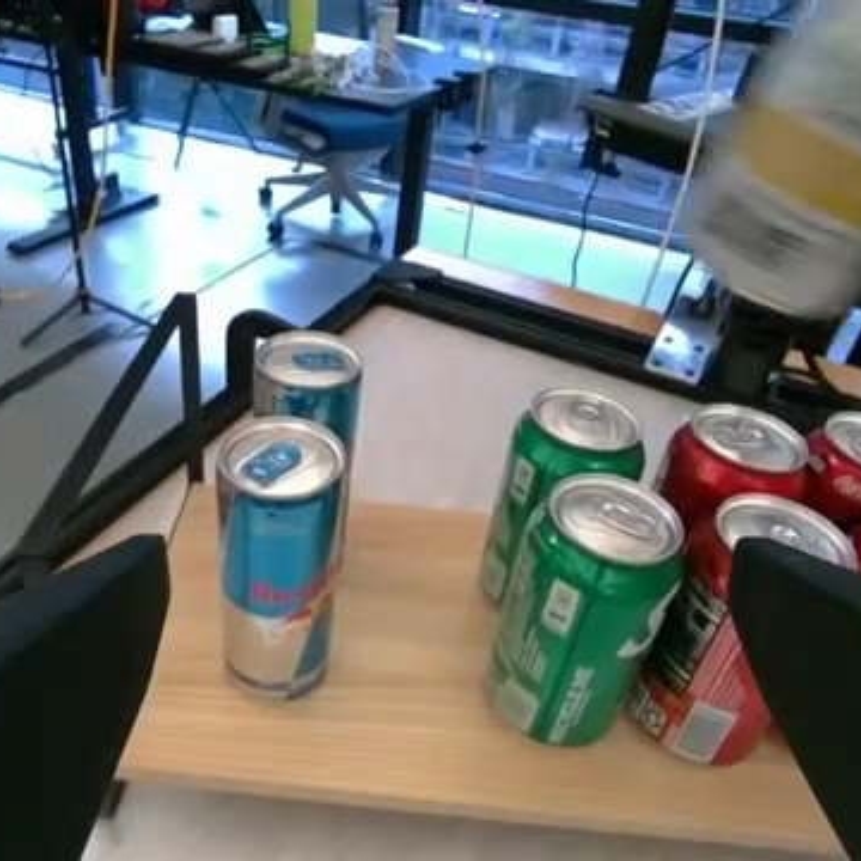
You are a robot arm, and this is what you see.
- If the image were spun a whole turn in its own plane, would the silver-blue can at (283, 453) lie to the left or right of the green can at (596, 563)?
- left
- For a person standing where the camera is and facing the same way, which hand, right or left, is farther from the green can at (596, 563)?
- left
